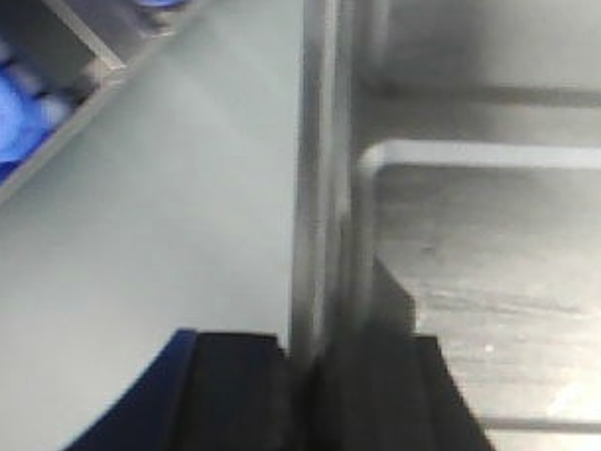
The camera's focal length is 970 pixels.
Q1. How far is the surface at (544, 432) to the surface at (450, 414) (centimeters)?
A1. 4.8 centimetres

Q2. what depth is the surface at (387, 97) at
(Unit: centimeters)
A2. 12.3 centimetres

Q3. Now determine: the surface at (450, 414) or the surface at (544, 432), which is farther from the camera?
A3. The surface at (544, 432)

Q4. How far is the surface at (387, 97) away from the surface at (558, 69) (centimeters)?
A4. 2.2 centimetres

